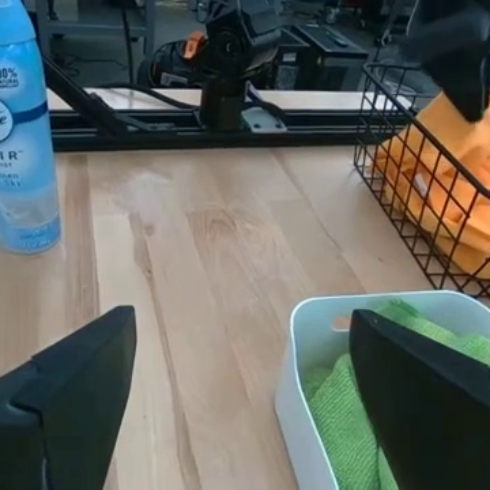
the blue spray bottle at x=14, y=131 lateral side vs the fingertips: left
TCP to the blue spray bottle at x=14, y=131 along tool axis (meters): 0.222
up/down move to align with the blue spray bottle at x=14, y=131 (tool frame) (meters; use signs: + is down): -0.023
